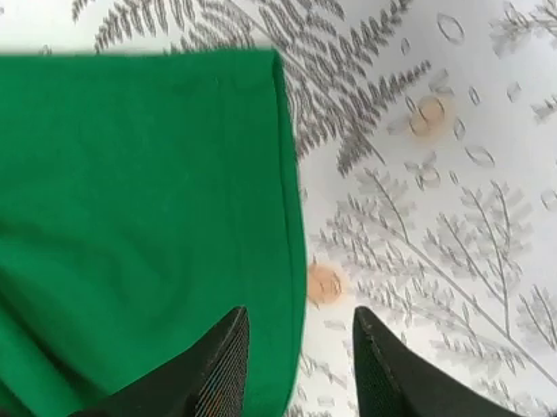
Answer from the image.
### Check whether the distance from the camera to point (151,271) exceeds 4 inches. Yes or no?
yes

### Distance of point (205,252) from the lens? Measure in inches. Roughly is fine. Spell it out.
nine inches

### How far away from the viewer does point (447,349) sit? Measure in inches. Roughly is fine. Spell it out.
nine inches

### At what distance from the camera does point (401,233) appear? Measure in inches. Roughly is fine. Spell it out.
eight inches

